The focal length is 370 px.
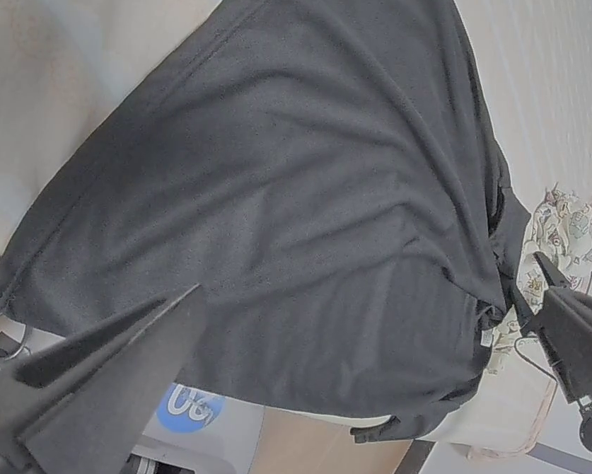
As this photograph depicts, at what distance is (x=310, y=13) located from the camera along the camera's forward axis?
203mm

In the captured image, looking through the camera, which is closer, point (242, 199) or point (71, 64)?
point (71, 64)

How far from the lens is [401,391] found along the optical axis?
39.4cm

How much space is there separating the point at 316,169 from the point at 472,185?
243 mm

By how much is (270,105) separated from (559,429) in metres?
1.561

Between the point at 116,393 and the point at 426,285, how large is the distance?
358mm

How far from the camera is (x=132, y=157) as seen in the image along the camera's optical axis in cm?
17.5

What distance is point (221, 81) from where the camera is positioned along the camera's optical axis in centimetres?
18.8

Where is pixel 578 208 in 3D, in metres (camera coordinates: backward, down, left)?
(-0.581, -0.022, -0.534)

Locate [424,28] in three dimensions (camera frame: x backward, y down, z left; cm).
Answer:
(-26.7, -17.6, -10.9)

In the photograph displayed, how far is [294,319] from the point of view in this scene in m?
0.274

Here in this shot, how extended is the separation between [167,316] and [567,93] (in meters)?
0.923

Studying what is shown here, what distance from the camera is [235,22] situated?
0.181m

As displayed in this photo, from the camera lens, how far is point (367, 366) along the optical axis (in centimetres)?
34.6

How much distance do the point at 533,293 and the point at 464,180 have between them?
0.345 m

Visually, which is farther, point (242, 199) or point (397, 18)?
point (397, 18)

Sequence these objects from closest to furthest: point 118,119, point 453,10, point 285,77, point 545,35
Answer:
point 118,119 → point 285,77 → point 453,10 → point 545,35

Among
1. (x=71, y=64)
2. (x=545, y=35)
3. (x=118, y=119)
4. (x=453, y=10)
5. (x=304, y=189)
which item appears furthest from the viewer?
(x=545, y=35)

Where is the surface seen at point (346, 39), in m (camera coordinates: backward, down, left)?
(-0.225, -0.133, -0.032)

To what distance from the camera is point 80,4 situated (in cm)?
13.6

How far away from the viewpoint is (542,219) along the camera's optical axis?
62.1 centimetres

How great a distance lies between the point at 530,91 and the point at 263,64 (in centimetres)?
50.7

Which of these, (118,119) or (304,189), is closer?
(118,119)
